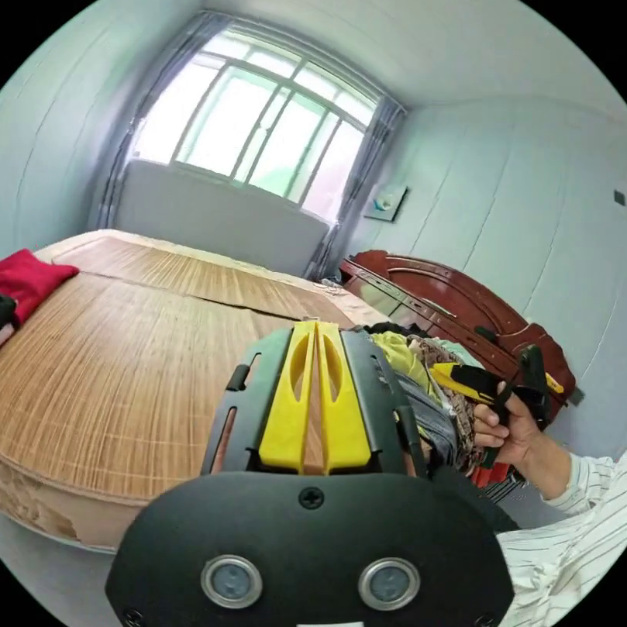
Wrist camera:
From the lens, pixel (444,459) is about sixty-two centimetres away.
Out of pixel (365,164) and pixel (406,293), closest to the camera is pixel (406,293).
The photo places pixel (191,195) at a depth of two hundred thirty-one centimetres.
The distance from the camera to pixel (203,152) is two hundred seventeen centimetres.
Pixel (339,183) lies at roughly three hundred centimetres from the camera.
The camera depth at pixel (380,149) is two hundred eighty centimetres.
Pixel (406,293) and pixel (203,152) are two hundred ninety-eight centimetres apart.
